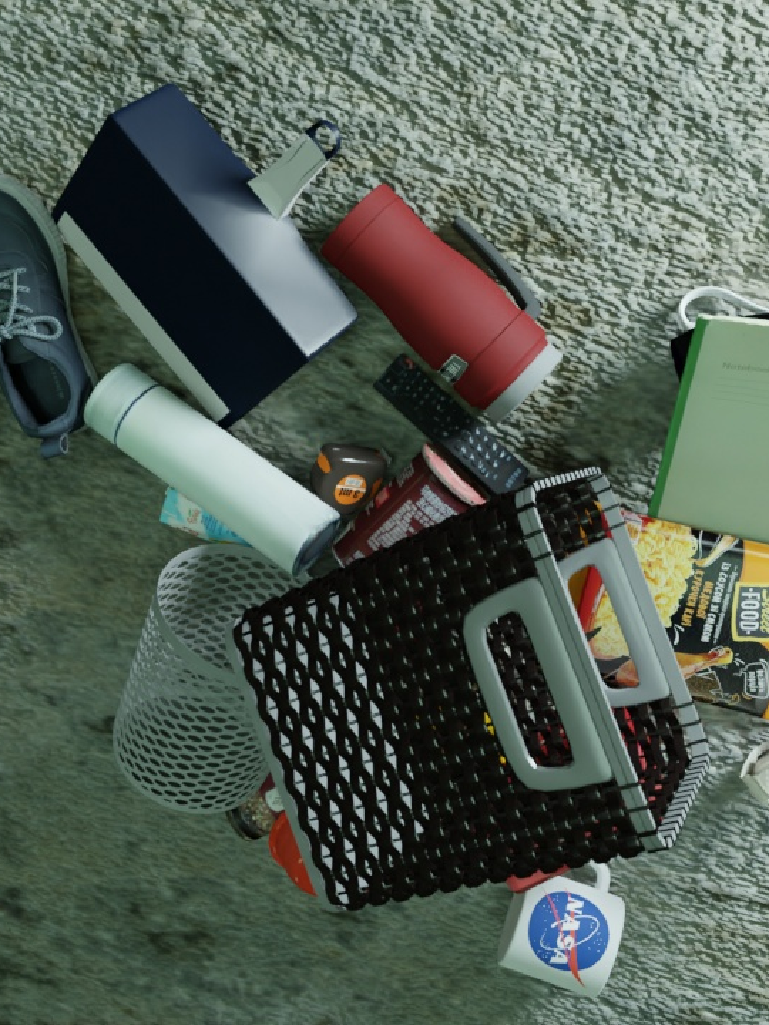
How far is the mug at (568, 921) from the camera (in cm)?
118.6
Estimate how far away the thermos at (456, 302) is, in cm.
105.4
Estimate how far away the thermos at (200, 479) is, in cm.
110.1
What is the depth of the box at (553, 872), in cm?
112.7
